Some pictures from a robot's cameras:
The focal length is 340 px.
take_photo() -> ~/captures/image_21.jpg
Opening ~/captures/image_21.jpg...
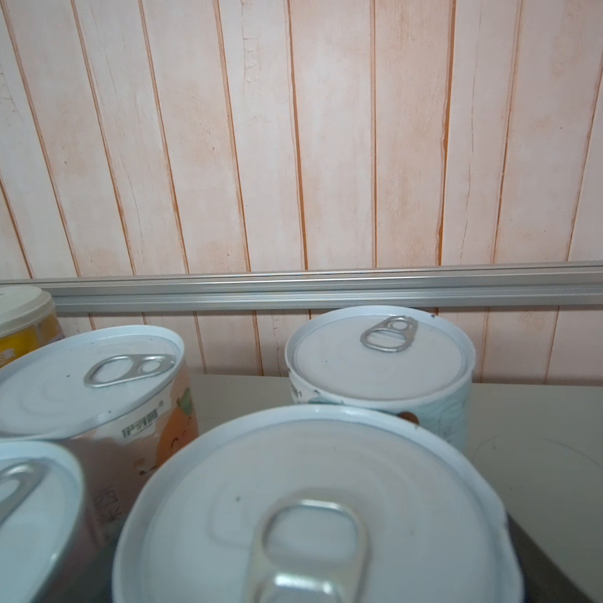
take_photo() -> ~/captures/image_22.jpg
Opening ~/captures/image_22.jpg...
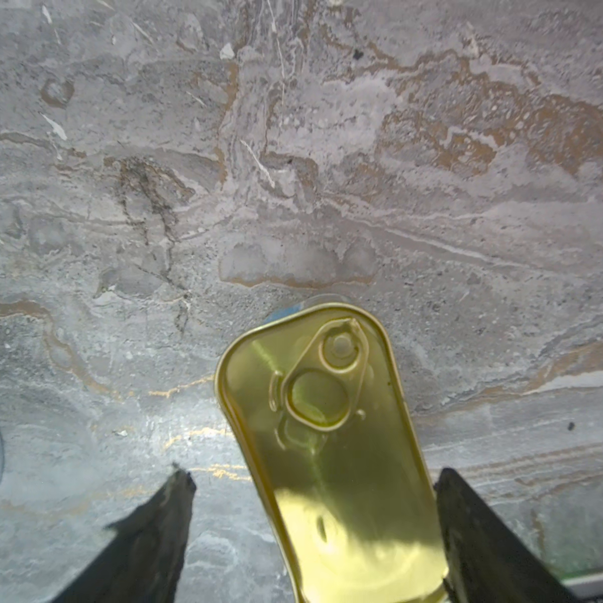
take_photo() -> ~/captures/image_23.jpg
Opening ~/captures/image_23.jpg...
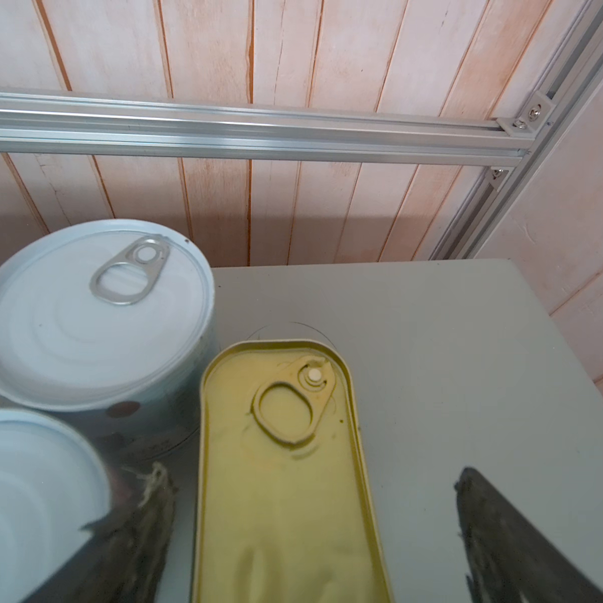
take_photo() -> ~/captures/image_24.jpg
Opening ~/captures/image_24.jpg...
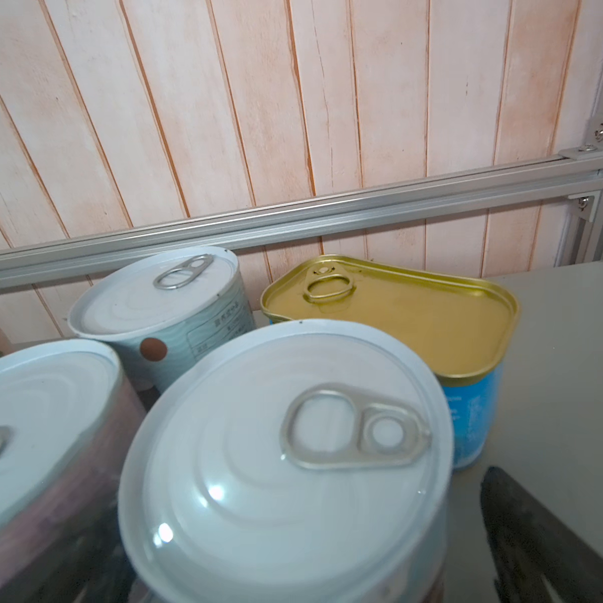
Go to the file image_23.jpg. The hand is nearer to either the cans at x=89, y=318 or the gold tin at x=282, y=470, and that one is the gold tin.
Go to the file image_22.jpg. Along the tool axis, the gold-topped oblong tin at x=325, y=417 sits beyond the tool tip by 0.016 metres.
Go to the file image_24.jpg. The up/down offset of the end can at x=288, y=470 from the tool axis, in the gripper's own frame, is 0.026 metres up.
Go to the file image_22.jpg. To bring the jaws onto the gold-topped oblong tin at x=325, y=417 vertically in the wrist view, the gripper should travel 0.008 metres up.
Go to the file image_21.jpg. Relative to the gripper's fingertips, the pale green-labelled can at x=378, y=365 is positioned 0.026 metres right, 0.007 metres up and 0.041 metres forward.
